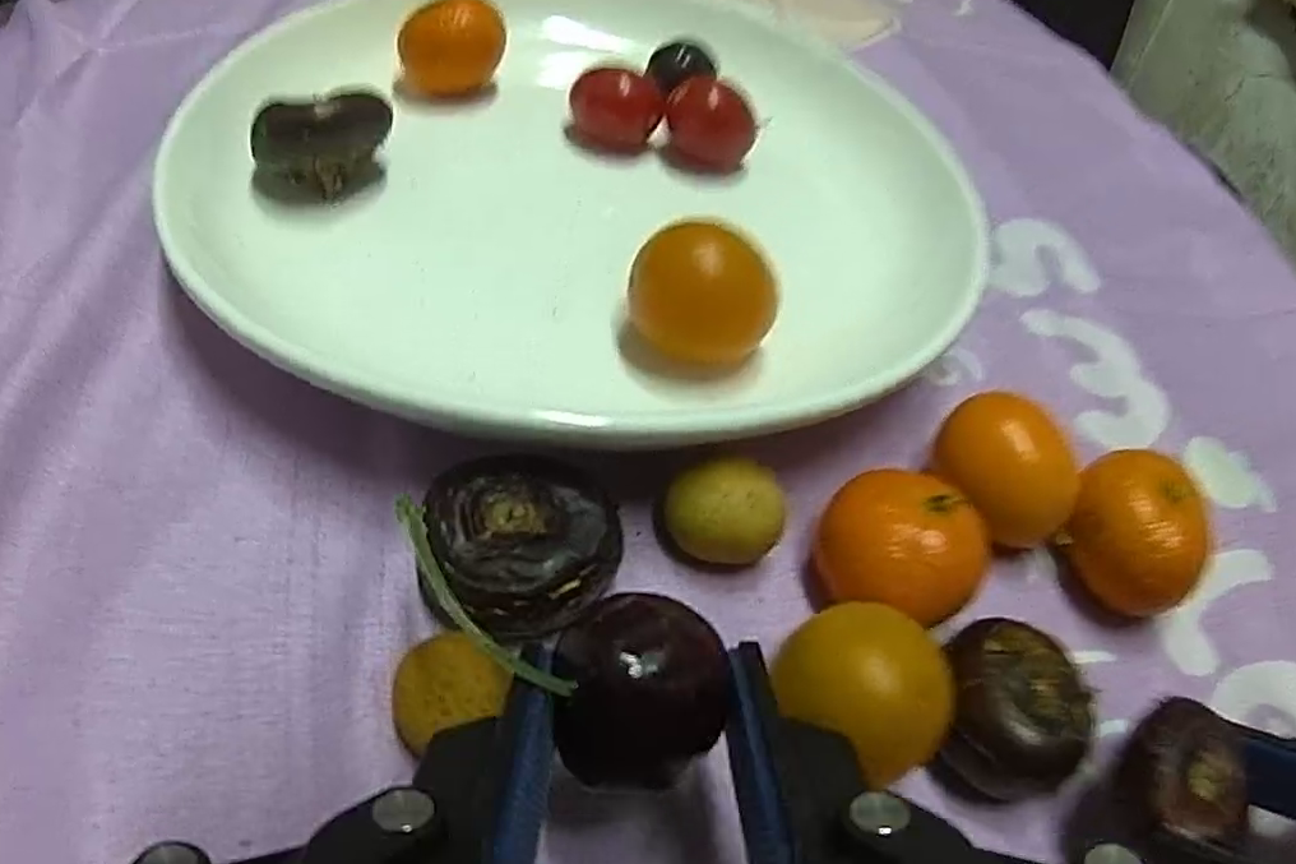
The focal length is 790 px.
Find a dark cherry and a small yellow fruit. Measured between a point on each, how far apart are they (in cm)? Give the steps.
Dark cherry: pixel (643, 706), depth ≈ 10.7 cm
Small yellow fruit: pixel (722, 509), depth ≈ 16.0 cm
Difference in the image plane ≈ 3.0 cm
Depth difference = 16.0 − 10.7 = 5.3 cm
Distance = √(difference in the image plane² + depth difference²) = √(3.0² + 5.3²) = 6.1 cm
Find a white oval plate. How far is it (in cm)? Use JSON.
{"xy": [508, 368], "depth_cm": 18.9}
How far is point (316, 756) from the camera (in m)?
0.133
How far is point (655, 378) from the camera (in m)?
0.194
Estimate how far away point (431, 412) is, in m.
0.144
